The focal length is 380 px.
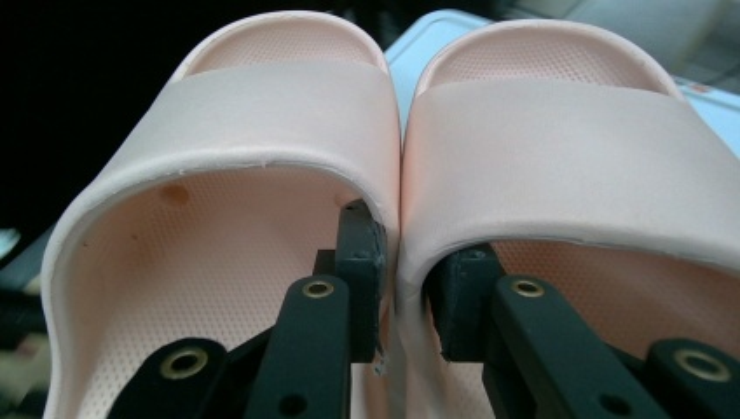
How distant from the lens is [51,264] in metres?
0.09

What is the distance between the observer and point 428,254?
83 mm

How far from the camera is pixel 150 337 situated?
0.13 meters
